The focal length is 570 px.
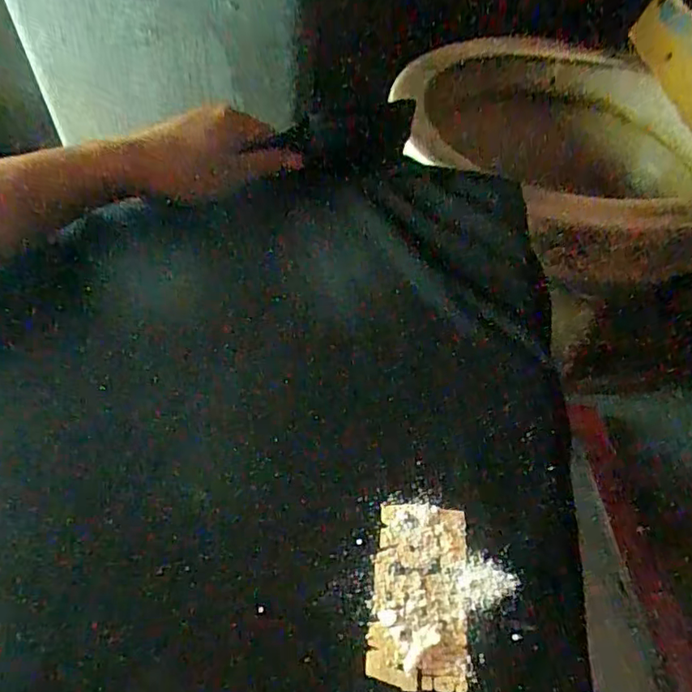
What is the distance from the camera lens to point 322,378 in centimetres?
58.9

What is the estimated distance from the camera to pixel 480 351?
0.583 metres

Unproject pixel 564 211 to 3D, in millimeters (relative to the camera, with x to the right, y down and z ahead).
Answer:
(204, -125, 534)

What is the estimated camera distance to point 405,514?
0.261 metres

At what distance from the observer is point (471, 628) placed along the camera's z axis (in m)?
0.224

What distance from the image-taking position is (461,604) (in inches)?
9.10

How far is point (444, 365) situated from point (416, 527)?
1.127 ft

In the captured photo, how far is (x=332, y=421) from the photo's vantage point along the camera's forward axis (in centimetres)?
60.1

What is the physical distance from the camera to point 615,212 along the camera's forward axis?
54.3 centimetres

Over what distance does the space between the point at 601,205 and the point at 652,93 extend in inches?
11.35

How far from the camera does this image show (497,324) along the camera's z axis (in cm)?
57.4

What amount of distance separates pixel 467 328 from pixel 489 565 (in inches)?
13.88

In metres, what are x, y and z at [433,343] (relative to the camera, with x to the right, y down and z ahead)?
(0.089, -0.002, 0.574)

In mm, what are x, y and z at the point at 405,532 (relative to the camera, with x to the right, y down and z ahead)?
(28, 86, 255)

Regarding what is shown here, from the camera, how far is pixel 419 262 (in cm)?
51.8
